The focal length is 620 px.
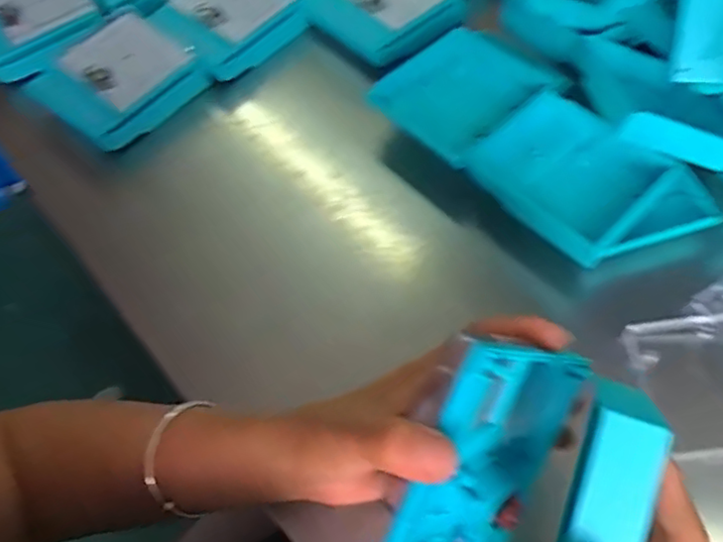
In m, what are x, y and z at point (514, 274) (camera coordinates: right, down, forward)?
(0.121, 0.003, 0.484)

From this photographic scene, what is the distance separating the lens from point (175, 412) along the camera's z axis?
1.172ft

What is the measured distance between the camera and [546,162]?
0.466m

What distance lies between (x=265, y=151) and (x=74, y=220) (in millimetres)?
185

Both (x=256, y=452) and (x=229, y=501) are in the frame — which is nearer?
(x=256, y=452)

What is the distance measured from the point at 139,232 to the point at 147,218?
0.016m

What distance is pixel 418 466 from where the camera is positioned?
0.245m

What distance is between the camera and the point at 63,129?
0.548 meters

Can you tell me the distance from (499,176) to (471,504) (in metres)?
0.263

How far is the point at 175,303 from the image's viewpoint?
63.2cm

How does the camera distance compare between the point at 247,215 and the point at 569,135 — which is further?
the point at 247,215

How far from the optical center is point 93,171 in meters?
0.548

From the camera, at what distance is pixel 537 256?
460 mm

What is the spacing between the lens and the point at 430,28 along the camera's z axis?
565 mm

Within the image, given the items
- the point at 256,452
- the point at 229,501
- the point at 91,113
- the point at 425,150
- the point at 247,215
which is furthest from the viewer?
the point at 247,215

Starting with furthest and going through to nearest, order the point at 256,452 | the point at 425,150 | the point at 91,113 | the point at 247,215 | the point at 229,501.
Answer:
the point at 247,215
the point at 91,113
the point at 425,150
the point at 229,501
the point at 256,452

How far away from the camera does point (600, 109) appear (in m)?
0.480

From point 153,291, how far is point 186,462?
0.314 meters

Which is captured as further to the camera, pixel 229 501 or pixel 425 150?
pixel 425 150

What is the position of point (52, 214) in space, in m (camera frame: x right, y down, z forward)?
(-0.274, -0.050, 0.552)

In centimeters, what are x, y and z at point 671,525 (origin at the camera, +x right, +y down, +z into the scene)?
(12.7, 10.4, 25.1)

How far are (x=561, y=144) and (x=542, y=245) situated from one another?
0.082 meters

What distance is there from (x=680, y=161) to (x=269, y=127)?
330mm
